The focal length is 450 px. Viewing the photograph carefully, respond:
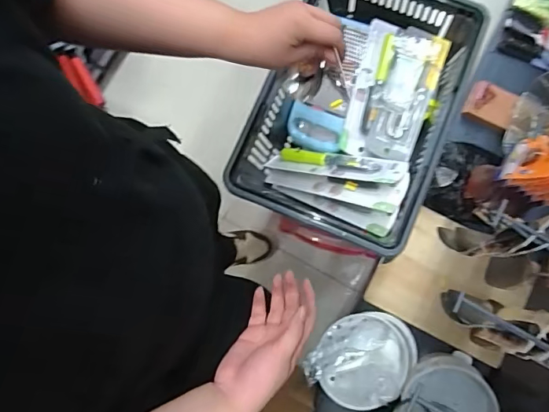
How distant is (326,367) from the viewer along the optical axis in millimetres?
1152

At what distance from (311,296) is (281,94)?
1.318ft

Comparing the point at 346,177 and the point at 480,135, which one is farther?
the point at 480,135

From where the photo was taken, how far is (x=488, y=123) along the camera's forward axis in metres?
1.212

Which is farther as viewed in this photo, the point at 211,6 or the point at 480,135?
the point at 480,135

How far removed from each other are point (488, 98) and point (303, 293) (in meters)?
0.968

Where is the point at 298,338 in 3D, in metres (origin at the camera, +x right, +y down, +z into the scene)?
(0.030, 0.147, 0.518)

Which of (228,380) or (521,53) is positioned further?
(521,53)

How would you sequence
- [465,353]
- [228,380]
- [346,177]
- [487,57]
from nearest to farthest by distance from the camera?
1. [228,380]
2. [346,177]
3. [465,353]
4. [487,57]

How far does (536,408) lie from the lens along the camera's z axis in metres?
1.107

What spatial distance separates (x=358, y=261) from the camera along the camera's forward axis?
55.78 inches

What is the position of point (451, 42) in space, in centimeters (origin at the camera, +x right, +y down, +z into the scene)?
(35.4, -32.6, 83.1)

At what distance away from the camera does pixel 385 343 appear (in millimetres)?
1120

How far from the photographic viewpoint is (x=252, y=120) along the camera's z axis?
2.595 feet

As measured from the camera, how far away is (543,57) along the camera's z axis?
1.236 m

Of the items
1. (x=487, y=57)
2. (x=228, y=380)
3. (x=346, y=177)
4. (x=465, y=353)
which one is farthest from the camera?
(x=487, y=57)

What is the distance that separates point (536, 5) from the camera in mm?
1220

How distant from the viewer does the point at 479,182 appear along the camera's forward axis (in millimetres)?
1072

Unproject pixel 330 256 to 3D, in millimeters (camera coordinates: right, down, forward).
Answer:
(186, 159, 1442)

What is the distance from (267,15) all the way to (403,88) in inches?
17.00

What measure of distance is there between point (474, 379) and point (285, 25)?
0.916 m

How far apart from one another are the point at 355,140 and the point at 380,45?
0.193 meters

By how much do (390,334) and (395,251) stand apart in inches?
19.89
